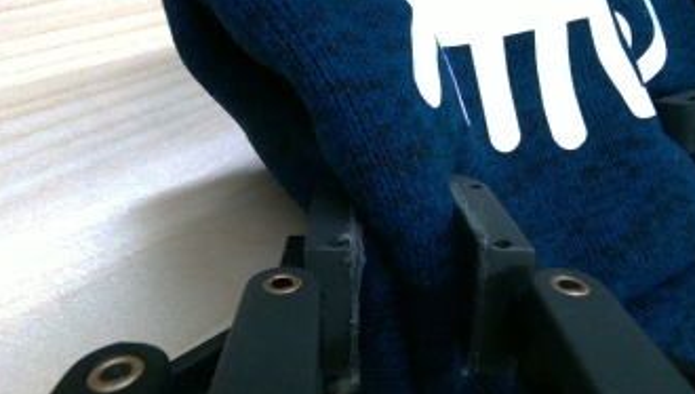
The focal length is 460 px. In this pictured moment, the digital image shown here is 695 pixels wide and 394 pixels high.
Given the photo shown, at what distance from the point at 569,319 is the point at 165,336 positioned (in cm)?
10.4

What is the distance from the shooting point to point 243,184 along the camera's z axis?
0.511 ft

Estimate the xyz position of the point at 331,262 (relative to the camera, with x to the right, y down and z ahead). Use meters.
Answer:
(-0.003, 0.011, 0.076)

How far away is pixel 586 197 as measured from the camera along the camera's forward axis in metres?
0.123

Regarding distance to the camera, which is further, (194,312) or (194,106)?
(194,106)

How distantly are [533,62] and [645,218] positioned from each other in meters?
0.055

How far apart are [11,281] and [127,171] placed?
42 millimetres

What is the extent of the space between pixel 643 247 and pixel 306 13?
0.373 feet

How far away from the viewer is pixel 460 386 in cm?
9.1

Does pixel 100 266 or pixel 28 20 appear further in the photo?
pixel 28 20

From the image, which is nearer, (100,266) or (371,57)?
(371,57)

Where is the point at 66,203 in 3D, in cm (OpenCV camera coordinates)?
(-7.9, 0.2, 13.0)

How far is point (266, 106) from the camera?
0.332 feet

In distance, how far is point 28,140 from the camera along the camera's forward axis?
0.437 ft

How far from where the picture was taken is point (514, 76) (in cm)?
11.7

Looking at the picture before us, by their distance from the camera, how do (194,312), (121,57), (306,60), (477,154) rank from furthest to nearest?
1. (121,57)
2. (194,312)
3. (477,154)
4. (306,60)

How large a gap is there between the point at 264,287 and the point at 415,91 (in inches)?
1.84

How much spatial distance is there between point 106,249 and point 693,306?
0.165 metres

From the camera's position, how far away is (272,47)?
0.262ft

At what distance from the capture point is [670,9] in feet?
0.582

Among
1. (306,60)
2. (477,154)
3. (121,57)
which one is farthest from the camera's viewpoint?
(121,57)

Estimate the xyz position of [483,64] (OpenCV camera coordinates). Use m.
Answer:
(0.034, -0.033, 0.112)

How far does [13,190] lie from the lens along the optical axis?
0.413 ft
